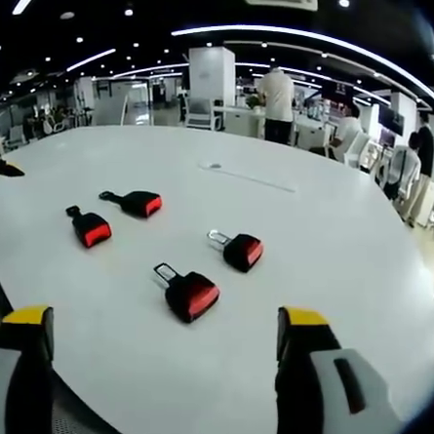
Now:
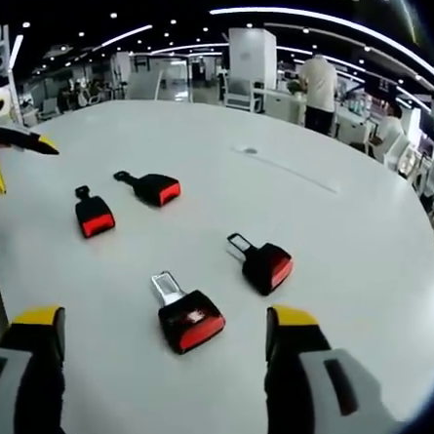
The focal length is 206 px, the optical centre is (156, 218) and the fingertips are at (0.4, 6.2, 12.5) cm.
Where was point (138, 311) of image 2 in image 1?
[145, 296]
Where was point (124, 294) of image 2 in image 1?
[131, 285]
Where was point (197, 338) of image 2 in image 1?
[202, 306]
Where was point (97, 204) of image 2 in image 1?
[92, 219]
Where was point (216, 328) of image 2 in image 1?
[213, 297]
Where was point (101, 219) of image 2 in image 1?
[100, 230]
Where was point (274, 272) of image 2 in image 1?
[248, 252]
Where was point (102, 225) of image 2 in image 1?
[101, 235]
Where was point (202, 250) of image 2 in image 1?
[188, 246]
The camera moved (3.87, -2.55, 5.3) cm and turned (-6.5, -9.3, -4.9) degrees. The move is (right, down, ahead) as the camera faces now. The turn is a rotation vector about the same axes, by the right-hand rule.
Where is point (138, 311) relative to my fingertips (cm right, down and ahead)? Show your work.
In image 1: (145, 296)
Lens distortion: small
With the camera's turn undone = (145, 296) rotated by (6.5, 9.3, 4.9) degrees = (173, 271)
Shift in y = 271 - 311 = -40 px
Pixels from centre = 271 - 218 = 53 px
Depth = (focal length * move down - pixels from centre * move ahead) / shift = (206 * (-2.55) - 53 * 5.3) / (-40) = (-525.3 - 280.9) / (-40) = -806.2 / (-40) = 20.2 cm
Right of the camera ~ -1.8 cm
Down from the camera ~ 9.8 cm
Offset = (right, down, depth) - fingertips = (-1.8, 9.8, 20.2) - (0.4, 6.2, 12.5) = (-2.2, 3.6, 7.7) cm
Between the fingers? no
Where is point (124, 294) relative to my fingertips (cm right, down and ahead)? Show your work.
In image 1: (131, 285)
Lens distortion: small
With the camera's turn undone = (131, 285) rotated by (6.5, 9.3, 4.9) degrees = (160, 259)
Shift in x = 160 - 124 = 36 px
Pixels from centre = 160 - 156 = 4 px
Depth = (focal length * move right - pixels from centre * move ahead) / shift = (206 * 3.87 - 4 * 5.3) / 36 = (797.22 - 21.2) / 36 = 776.02 / 36 = 21.6 cm
Right of the camera ~ -3.5 cm
Down from the camera ~ 8.4 cm
Offset = (right, down, depth) - fingertips = (-3.5, 8.4, 21.6) - (0.4, 6.2, 12.5) = (-3.9, 2.2, 9.1) cm
Between the fingers? no
